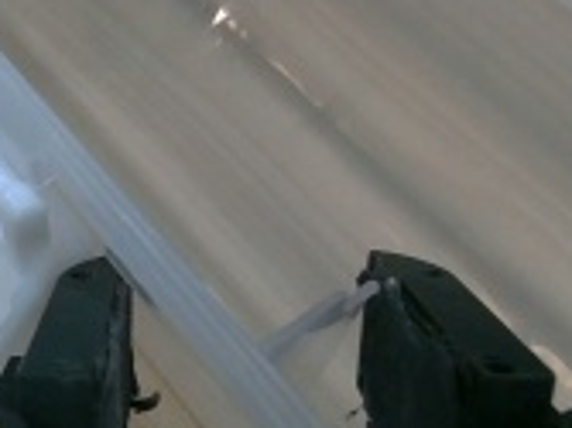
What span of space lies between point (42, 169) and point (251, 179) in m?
0.124

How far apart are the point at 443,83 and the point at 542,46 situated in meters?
0.032

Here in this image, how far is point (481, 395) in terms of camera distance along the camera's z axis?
0.226 ft

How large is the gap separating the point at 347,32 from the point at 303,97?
0.026 m

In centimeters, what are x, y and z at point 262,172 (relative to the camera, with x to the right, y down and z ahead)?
(-0.7, -1.1, 19.8)

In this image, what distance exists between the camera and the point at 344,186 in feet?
0.649

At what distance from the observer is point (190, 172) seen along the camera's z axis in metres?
0.196

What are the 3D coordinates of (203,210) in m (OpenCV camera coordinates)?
(-0.022, -0.001, 0.191)

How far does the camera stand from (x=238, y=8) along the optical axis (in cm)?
22.0

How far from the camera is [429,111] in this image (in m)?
0.210

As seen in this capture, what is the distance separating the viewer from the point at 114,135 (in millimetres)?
198

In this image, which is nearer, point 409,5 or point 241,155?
point 241,155

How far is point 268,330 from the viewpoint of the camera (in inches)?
7.04

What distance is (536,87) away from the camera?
21.7 centimetres

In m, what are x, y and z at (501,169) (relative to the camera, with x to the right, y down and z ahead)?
(0.055, -0.011, 0.204)

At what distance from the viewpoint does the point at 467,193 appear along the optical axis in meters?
0.200

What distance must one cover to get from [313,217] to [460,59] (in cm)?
6.5

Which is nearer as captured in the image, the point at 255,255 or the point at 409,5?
the point at 255,255

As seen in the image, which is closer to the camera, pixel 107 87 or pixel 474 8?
pixel 107 87

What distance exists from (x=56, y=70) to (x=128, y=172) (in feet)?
0.128
